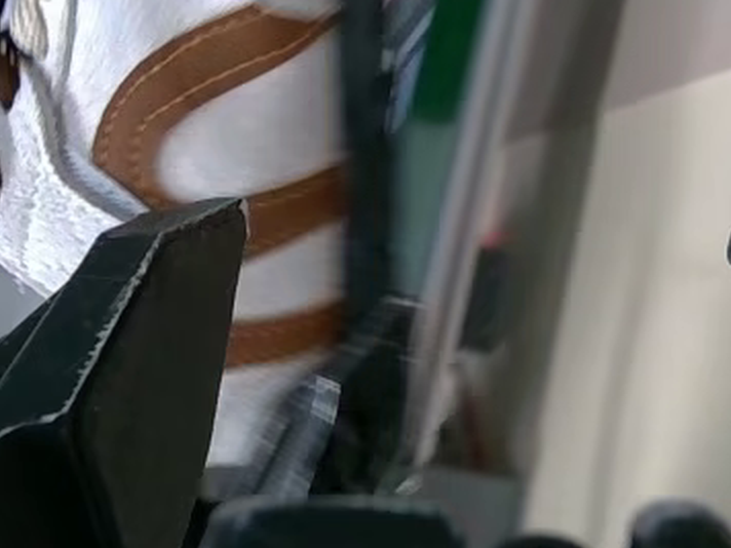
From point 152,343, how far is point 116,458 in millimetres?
11

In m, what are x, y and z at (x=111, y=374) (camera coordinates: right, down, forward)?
(-0.020, 0.008, 0.066)

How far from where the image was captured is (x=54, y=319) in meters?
0.07

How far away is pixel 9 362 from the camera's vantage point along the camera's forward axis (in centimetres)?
6.7

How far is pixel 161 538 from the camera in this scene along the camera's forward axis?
7.7 centimetres

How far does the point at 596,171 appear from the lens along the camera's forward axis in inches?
14.70

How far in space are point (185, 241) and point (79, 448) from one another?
2.7cm

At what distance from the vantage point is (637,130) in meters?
0.35

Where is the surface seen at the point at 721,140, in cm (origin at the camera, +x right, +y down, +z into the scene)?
(13.6, -5.1, 29.6)

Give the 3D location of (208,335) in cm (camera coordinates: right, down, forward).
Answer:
(-1.7, 0.7, 9.3)

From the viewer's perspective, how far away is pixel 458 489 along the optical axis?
0.35 m

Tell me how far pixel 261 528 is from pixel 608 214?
330 millimetres

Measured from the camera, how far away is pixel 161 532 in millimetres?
77

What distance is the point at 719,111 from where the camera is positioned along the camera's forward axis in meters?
0.30

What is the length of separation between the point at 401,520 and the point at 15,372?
0.03 metres

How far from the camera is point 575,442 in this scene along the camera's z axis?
1.126 ft
